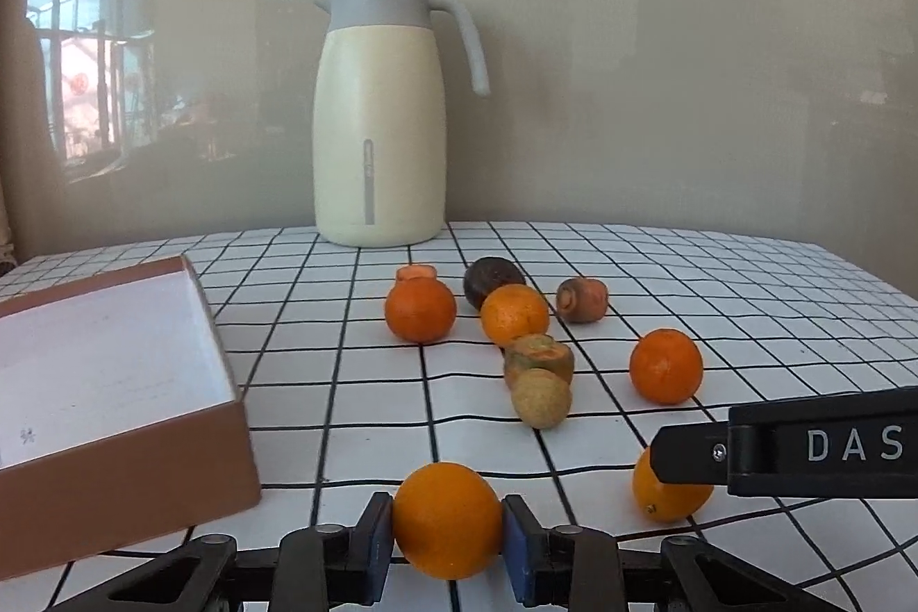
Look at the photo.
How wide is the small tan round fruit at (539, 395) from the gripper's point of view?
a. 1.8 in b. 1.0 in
b.
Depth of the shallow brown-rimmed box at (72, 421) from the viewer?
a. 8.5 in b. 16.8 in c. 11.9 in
a.
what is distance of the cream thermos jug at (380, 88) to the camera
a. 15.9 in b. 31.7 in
a.
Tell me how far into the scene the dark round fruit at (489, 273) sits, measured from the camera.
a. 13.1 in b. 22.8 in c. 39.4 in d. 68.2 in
a.
